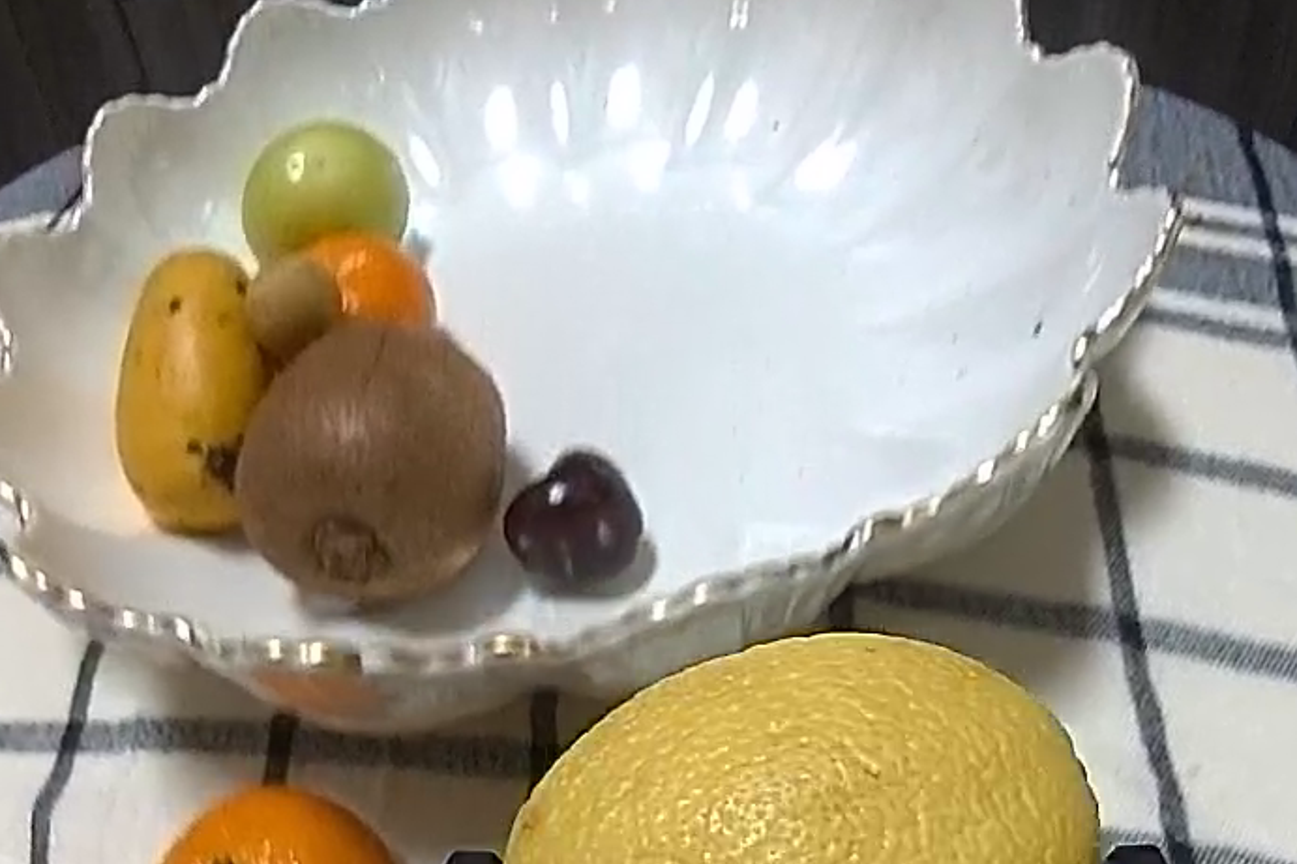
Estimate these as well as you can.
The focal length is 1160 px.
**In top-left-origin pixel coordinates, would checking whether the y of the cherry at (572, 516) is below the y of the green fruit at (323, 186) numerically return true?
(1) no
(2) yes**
(1) no

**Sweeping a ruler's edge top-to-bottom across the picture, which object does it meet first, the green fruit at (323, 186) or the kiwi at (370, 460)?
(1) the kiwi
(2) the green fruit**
(2) the green fruit

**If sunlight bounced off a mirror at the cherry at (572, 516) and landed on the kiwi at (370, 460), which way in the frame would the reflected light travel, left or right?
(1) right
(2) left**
(2) left

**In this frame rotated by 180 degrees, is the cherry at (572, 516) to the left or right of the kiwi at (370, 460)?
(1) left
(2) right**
(1) left

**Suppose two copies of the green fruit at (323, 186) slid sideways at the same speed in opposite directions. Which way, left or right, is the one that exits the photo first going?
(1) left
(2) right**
(1) left

